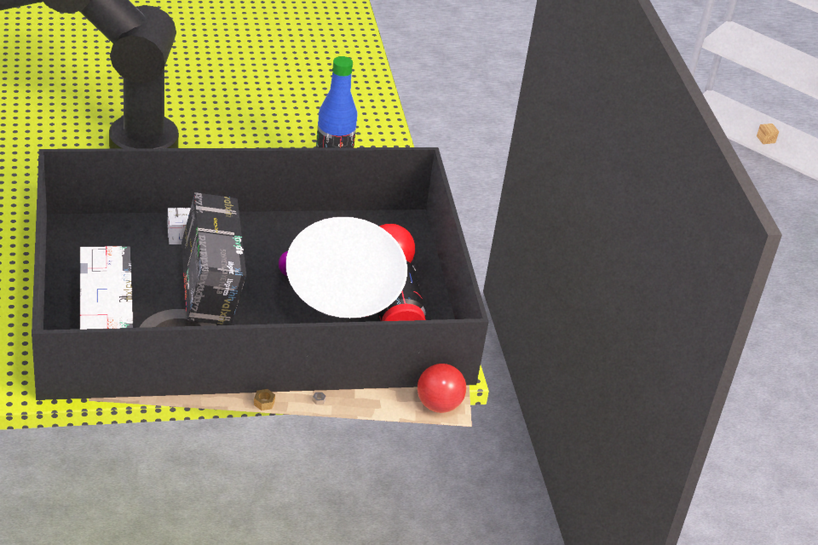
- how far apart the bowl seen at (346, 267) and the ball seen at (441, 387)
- About 0.26 meters
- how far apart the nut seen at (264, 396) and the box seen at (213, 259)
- About 0.20 meters
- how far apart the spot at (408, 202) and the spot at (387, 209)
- About 0.04 meters
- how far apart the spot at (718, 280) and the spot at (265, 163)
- About 0.70 meters
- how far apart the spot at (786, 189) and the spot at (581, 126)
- About 1.35 meters
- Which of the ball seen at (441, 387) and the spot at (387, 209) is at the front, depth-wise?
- The ball seen at (441, 387)
